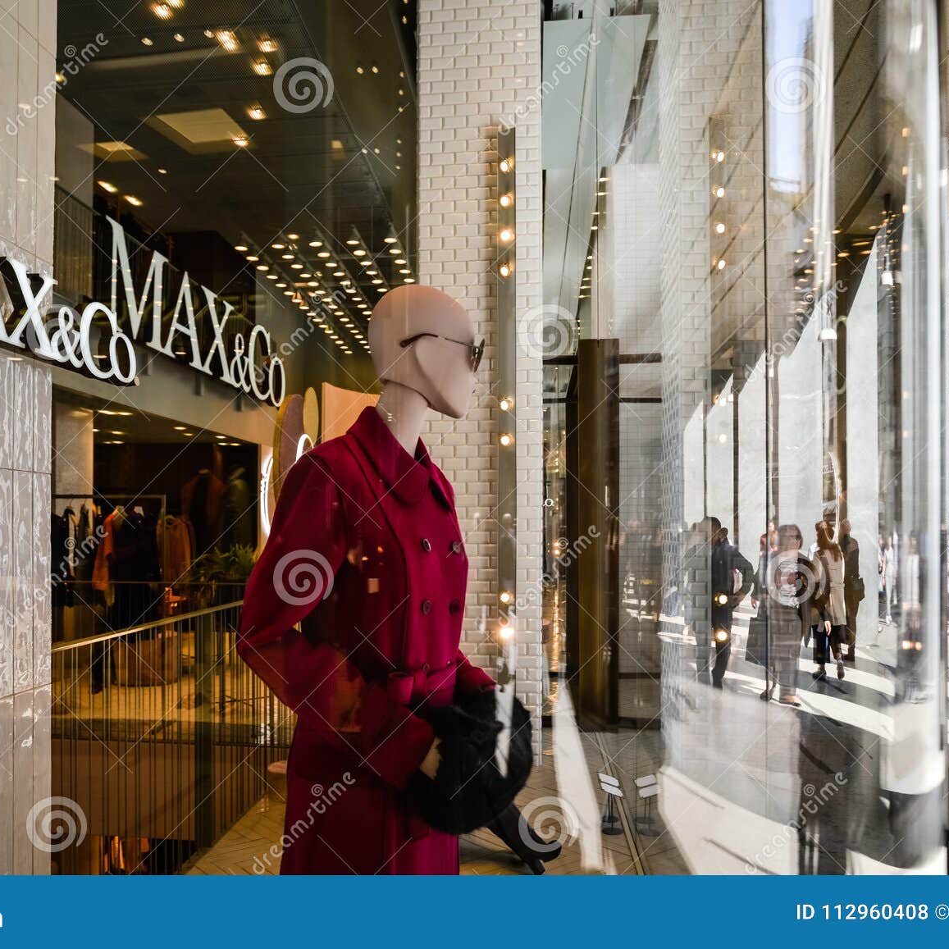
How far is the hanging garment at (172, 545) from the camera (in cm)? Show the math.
Edge pixels: (172, 515), (178, 581)
Physical span ~ 27.2 cm
Apparent span = sqrt((178 - 172)**2 + (581 - 515)**2) = 66 px
Focal length ~ 720 px
Distance from the camera = focal length * physical span / apparent span = 720 * 27.2 / 66 = 296.7 cm
